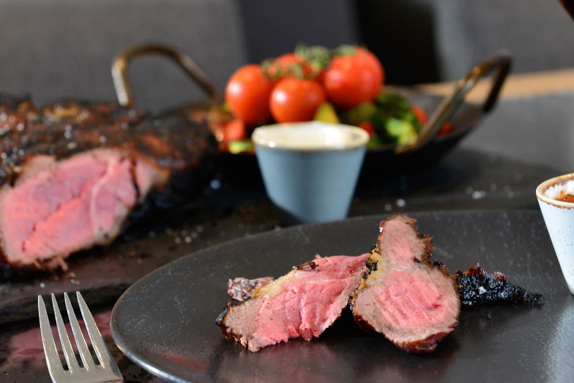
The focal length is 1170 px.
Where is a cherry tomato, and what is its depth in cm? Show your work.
Position in the image: (353, 78)
Edge pixels: (329, 95), (379, 61)
Size in pixels = sqrt((379 - 329)^2 + (95 - 61)^2) = 60 px
Actual size: about 4.0 cm
Distance = focal length * actual size / size in pixels = 1170 * 4.0 / 60 = 78.0 cm
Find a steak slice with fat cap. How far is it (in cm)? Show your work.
Position in the image: (294, 303)
Edge pixels: (226, 337), (362, 268)
Size in pixels = sqrt((362 - 226)^2 + (337 - 268)^2) = 153 px
Actual size: about 6.5 cm
Distance = focal length * actual size / size in pixels = 1170 * 6.5 / 153 = 49.7 cm
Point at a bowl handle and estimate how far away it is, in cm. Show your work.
Position in the image: (460, 95)
Edge pixels: (395, 152), (510, 56)
Size in pixels = sqrt((510 - 395)^2 + (152 - 56)^2) = 150 px
Actual size: about 9.0 cm
Distance = focal length * actual size / size in pixels = 1170 * 9.0 / 150 = 70.2 cm
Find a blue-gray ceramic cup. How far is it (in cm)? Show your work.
Position in the image: (311, 167)
Edge pixels: (253, 142), (355, 183)
Size in pixels = sqrt((355 - 253)^2 + (183 - 142)^2) = 110 px
Actual size: about 6.2 cm
Distance = focal length * actual size / size in pixels = 1170 * 6.2 / 110 = 65.9 cm
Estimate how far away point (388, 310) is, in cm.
49.2
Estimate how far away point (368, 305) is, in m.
0.492
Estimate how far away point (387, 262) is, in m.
0.507
